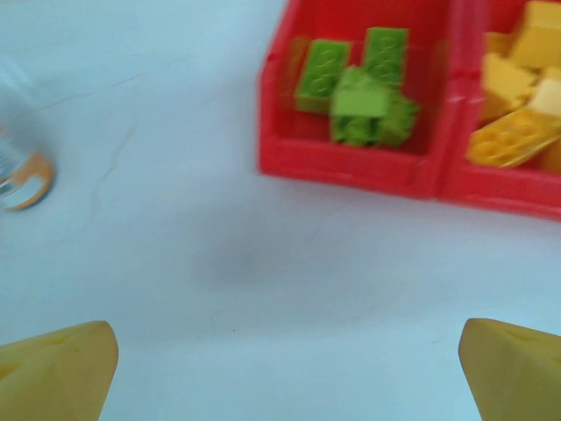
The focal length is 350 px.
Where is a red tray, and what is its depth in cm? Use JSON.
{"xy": [296, 149], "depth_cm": 23.1}
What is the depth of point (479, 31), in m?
0.211
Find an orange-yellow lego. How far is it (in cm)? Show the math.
Location: (507, 142)
Opposite edges: (503, 117), (525, 161)
Span in the image = √((525 - 503)² + (161 - 117)²) = 49 px
True span ≈ 3.4 cm
Distance from the camera = focal length × true span / span in the image = 350 × 3.4 / 49 = 24.3 cm
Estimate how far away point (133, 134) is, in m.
0.307
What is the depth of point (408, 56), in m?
0.299
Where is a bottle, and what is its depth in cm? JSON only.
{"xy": [26, 171], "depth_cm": 27.1}
